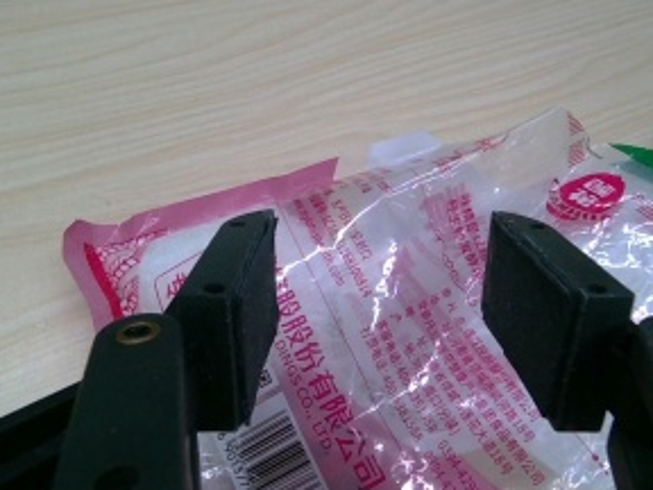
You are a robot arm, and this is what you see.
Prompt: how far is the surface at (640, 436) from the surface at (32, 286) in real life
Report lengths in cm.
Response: around 19.1 cm

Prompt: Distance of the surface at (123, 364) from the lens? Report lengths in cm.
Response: around 6.7 cm

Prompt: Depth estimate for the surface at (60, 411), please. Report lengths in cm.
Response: around 7.2 cm

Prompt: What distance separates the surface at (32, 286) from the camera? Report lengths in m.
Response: around 0.183 m

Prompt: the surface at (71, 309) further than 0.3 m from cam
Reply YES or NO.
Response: NO

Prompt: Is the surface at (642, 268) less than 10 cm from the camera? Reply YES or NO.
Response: NO

